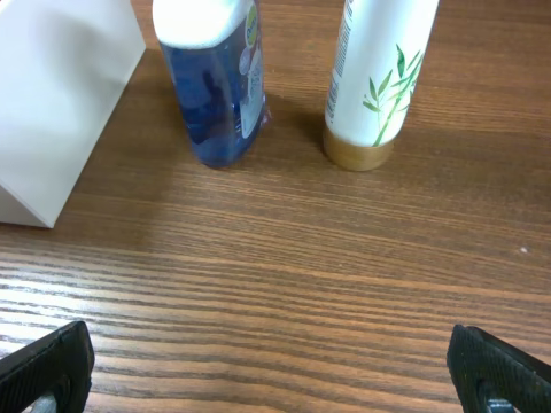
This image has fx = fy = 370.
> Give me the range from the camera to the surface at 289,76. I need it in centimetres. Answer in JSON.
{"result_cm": 30.2}
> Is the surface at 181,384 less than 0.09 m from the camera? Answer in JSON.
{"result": false}
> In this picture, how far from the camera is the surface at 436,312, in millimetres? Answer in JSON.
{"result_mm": 198}
